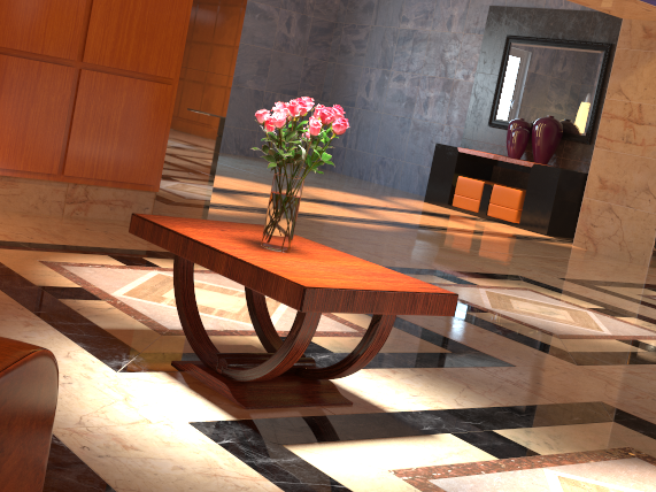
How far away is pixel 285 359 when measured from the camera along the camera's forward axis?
11.7 feet

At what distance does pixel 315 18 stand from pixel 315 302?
14.7 m

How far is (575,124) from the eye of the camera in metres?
13.8

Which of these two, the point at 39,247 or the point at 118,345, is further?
the point at 39,247

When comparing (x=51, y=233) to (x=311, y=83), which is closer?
(x=51, y=233)

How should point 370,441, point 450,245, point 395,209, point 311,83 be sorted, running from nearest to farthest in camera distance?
1. point 370,441
2. point 450,245
3. point 395,209
4. point 311,83

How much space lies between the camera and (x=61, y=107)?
686 cm

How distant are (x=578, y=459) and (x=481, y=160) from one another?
10884 millimetres

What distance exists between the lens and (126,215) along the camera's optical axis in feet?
24.4

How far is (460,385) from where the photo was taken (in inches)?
183

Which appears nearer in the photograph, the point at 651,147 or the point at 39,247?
the point at 39,247

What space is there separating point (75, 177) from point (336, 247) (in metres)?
2.25

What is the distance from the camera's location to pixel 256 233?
424 cm

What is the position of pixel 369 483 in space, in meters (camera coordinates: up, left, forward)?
(-0.73, -0.12, 3.20)

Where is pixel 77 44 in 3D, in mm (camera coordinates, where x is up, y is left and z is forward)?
(1382, 1716, 6821)

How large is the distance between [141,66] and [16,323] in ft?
11.3

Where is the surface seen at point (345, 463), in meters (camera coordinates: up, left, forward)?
(-0.70, -0.05, 3.32)

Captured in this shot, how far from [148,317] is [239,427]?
53.9 inches

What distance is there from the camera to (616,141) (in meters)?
12.1

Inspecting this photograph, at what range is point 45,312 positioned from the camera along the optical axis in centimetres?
440

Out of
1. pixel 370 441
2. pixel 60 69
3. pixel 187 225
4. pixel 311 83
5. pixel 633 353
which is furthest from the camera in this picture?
pixel 311 83

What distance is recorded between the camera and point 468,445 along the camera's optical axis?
12.4 ft

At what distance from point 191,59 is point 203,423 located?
14.9 feet
